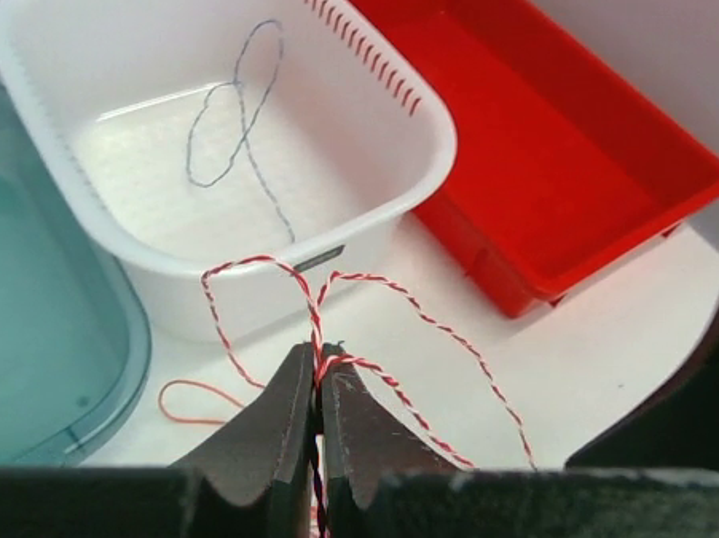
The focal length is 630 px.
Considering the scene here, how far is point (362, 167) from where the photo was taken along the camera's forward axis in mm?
586

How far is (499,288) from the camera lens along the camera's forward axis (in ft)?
1.843

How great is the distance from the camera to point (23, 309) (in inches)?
19.31

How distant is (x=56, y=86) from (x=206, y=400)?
0.309 m

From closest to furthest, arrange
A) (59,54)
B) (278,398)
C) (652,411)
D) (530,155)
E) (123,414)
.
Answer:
1. (278,398)
2. (652,411)
3. (123,414)
4. (59,54)
5. (530,155)

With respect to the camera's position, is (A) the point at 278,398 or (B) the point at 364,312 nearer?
(A) the point at 278,398

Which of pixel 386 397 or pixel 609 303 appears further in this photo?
pixel 609 303

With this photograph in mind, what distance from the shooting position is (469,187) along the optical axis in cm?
66.3

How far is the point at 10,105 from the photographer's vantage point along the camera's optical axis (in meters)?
0.535

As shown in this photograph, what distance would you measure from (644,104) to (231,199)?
44.4 centimetres

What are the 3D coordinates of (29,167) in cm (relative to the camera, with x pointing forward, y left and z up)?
(55.6, 30.2, 9.3)

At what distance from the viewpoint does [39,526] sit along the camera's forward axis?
1.18 inches

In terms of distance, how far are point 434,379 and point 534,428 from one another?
91 mm

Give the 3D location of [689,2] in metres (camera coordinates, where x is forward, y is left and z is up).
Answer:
(0.680, -0.346, 0.280)

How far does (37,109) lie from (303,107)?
27.5 cm

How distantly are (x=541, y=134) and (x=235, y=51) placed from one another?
35.5cm

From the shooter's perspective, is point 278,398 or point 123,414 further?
point 123,414

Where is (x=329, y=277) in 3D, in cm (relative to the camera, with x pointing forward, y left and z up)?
(50.4, 2.5, -0.7)

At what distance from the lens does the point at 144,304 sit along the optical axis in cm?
44.3

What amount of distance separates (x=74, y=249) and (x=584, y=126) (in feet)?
1.868

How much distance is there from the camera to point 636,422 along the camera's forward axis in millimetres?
305

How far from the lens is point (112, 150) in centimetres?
59.4

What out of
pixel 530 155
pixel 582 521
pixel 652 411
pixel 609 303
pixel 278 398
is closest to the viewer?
pixel 582 521
